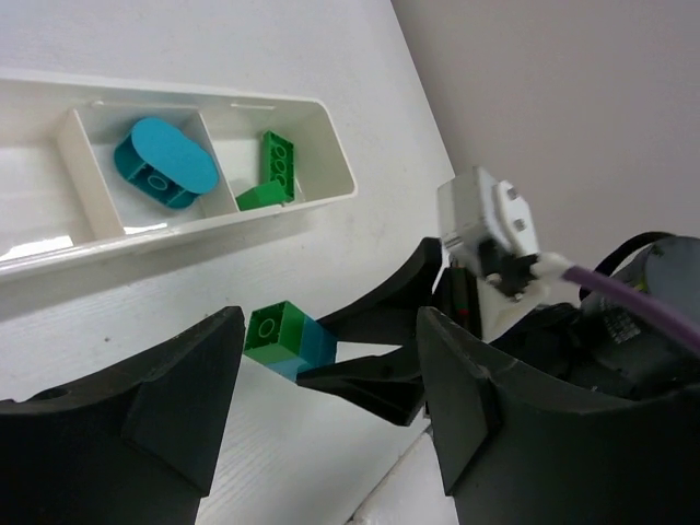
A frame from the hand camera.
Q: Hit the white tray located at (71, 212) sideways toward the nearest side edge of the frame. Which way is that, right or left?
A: left
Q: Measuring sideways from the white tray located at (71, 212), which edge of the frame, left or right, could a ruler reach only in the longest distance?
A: right
